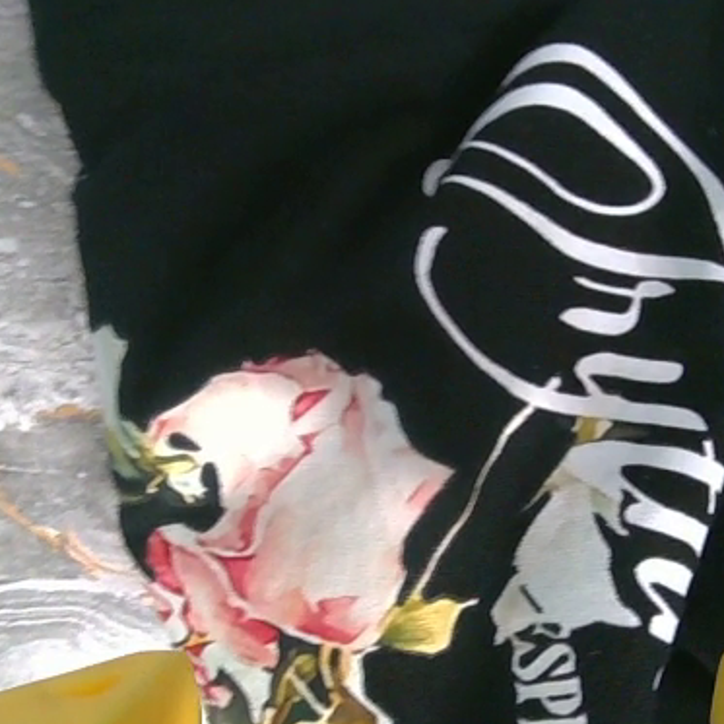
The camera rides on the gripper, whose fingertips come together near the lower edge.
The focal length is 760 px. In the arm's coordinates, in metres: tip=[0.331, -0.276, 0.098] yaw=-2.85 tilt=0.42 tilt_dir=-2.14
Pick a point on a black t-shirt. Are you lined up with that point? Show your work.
Black t-shirt: at (488, 243)
Where the gripper would land: (379, 576)
Error right in the picture ≈ 0.024 m
Error up in the picture ≈ 0.055 m
Picture right, in the arm's axes = (cos(yaw), sin(yaw)) = (cos(-2.85), sin(-2.85)) = (-0.958, -0.287)
Picture up, in the arm's axes = (-sin(yaw), cos(yaw)) = (0.287, -0.958)
Move = error right × picture right + error up × picture up = 0.024 × (-0.958, -0.287) + 0.055 × (0.287, -0.958) = (-0.007, -0.060) m
New position = tip + move = (0.331, -0.276) + (-0.007, -0.060) = (0.324, -0.336) m
Length of the move = √((-0.007)² + (-0.060)²) = 0.060 m
Lined up (within 0.02 m)? 0.060 ≥ 0.02, so no
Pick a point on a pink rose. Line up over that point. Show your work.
Pink rose: at (325, 484)
Where the gripper would land: (379, 576)
Error right in the picture ≈ -0.007 m
Error up in the picture ≈ 0.014 m
Picture right, in the arm's axes = (cos(yaw), sin(yaw)) = (cos(-2.85), sin(-2.85)) = (-0.958, -0.287)
Picture up, in the arm's axes = (-sin(yaw), cos(yaw)) = (0.287, -0.958)
Move = error right × picture right + error up × picture up = -0.007 × (-0.958, -0.287) + 0.014 × (0.287, -0.958) = (0.011, -0.011) m
New position = tip + move = (0.331, -0.276) + (0.011, -0.011) = (0.342, -0.287) m
Length of the move = √(0.011² + (-0.011)²) = 0.016 m
Already lined up (within 0.02 m)? 0.016 < 0.02, so yes
